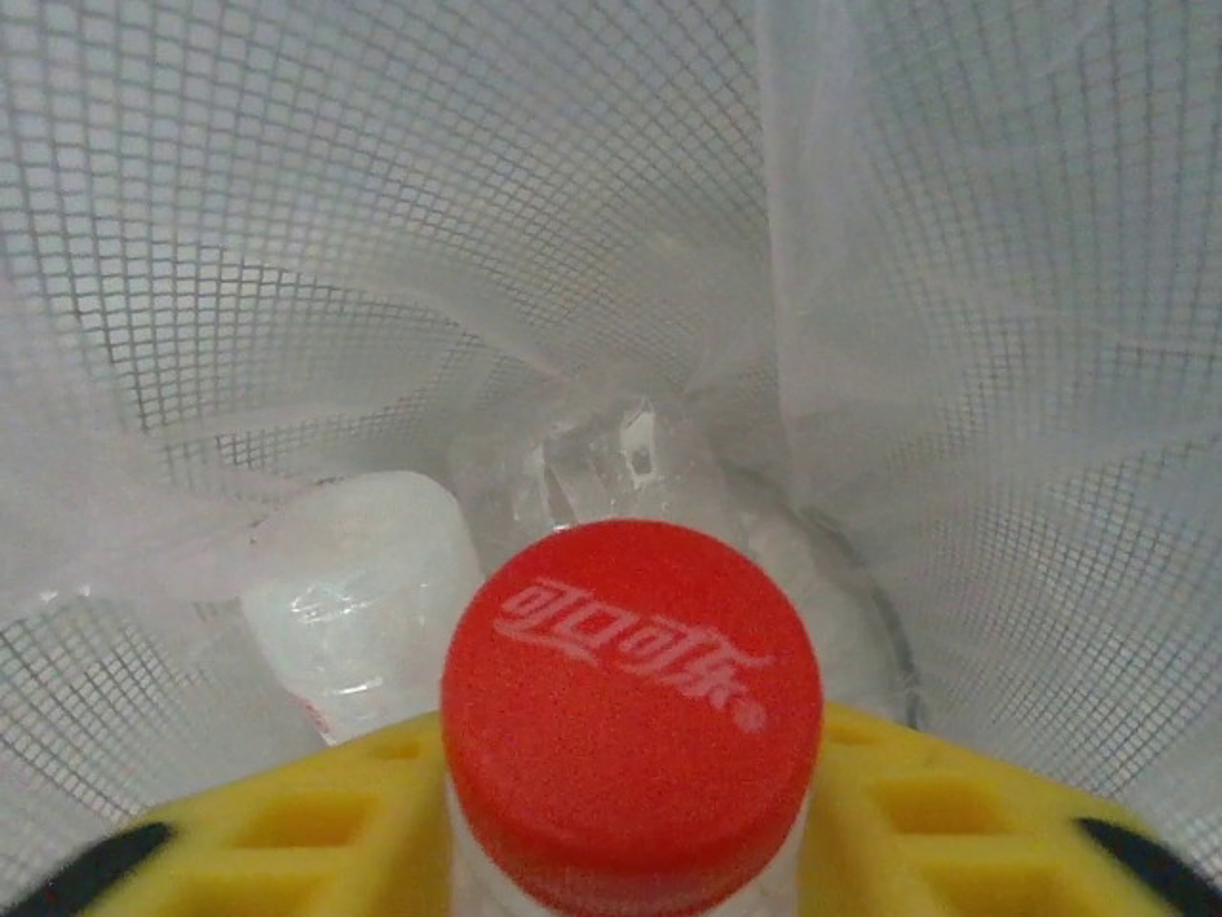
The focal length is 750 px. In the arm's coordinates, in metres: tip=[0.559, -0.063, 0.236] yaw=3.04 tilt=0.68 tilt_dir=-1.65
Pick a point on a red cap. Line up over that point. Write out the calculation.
Red cap: at (634, 696)
Spot straight below the gripper: (621, 741)
Error right in the picture ≈ 0.002 m
Error up in the picture ≈ 0.008 m
Picture right, in the arm's axes = (cos(yaw), sin(yaw)) = (cos(3.04), sin(3.04)) = (-0.995, 0.101)
Picture up, in the arm's axes = (-sin(yaw), cos(yaw)) = (-0.101, -0.995)
Move = error right × picture right + error up × picture up = 0.002 × (-0.995, 0.101) + 0.008 × (-0.101, -0.995) = (-0.003, -0.008) m
Target = tip + move = (0.559, -0.063) + (-0.003, -0.008) = (0.556, -0.071) m
Distance to move = √((-0.003)² + (-0.008)²) = 0.009 m
Lined up to begin with (within 0.02 m)? 0.009 < 0.02, so yes
